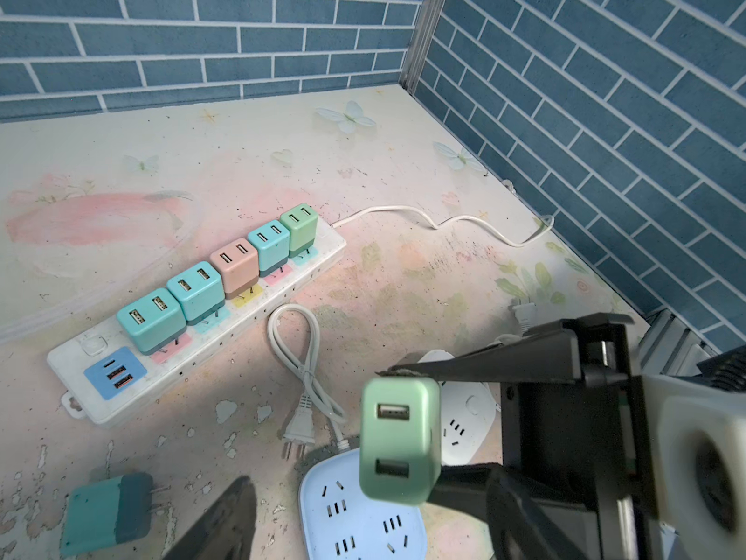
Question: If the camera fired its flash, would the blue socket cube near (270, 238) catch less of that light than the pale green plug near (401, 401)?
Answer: yes

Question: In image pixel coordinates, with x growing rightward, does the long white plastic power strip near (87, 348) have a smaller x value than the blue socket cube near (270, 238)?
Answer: yes

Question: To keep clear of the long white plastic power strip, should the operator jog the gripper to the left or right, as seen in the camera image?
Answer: right

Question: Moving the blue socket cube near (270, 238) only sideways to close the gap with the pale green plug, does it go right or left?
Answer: right

